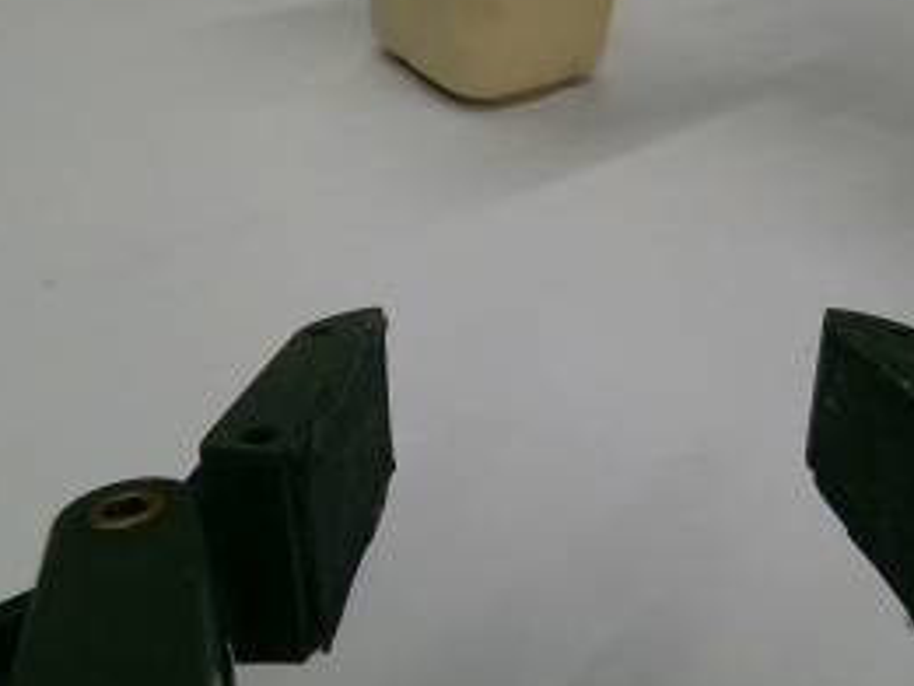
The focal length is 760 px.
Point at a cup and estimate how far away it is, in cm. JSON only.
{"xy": [499, 12], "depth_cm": 27.4}
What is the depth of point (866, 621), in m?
0.17
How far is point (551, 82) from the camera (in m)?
0.31
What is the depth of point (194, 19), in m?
0.33
